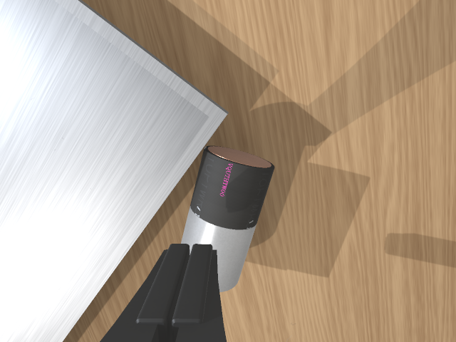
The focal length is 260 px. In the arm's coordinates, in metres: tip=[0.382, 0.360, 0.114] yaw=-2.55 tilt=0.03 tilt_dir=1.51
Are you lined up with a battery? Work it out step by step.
Battery: at (227, 207)
Where the gripper would land: (200, 228)
Offset right in the picture ~ 0.012 m
Offset up in the picture ~ 0.011 m
Picture right, in the arm's axes = (cos(yaw), sin(yaw)) = (cos(-2.55), sin(-2.55)) = (-0.830, -0.558)
Picture up, in the arm's axes = (-sin(yaw), cos(yaw)) = (0.558, -0.830)
Move = offset right * picture right + offset up * picture up = 0.012 * (-0.830, -0.558) + 0.011 * (0.558, -0.830) = (-0.004, -0.016) m
New position = tip + move = (0.382, 0.360) + (-0.004, -0.016) = (0.378, 0.344) m
Length of the move = sqrt((-0.004)**2 + (-0.016)**2) = 0.016 m
Lined up (within 0.02 m)? 0.016 < 0.02, so yes
